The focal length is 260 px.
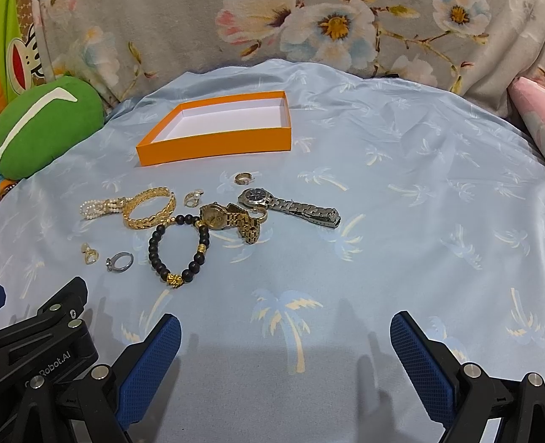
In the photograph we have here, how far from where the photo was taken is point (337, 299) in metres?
0.15

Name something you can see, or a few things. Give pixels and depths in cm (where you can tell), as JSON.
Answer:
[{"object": "gold watch", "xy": [229, 220], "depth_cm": 20.8}, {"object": "silver ring", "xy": [119, 263]}, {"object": "empty orange box", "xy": [216, 143], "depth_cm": 31.1}, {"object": "blue palm-print sheet", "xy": [411, 235], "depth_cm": 19.1}, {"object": "silver watch", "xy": [288, 206], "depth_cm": 22.4}, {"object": "black bead bracelet", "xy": [178, 248]}]

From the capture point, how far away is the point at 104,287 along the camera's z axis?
17.0 centimetres

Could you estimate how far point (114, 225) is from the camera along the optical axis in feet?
0.76

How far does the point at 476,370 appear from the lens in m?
0.05

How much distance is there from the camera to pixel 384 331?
0.432 ft

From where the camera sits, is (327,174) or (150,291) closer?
(150,291)

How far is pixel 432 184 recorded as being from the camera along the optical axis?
9.71 inches

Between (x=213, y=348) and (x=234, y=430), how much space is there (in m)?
0.05

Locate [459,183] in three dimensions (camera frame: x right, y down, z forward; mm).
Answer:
(224, -52, 254)

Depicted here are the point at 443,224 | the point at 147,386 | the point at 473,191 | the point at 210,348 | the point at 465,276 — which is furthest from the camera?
the point at 473,191

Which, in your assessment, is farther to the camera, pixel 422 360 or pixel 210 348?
pixel 210 348

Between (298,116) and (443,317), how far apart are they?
383 mm

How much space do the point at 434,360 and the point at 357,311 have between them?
0.08 m

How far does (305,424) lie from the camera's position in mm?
96

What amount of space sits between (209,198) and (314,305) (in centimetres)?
15.2

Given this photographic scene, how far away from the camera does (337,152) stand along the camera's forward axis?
0.31 meters

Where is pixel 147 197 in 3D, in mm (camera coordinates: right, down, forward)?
(-136, -28, 261)
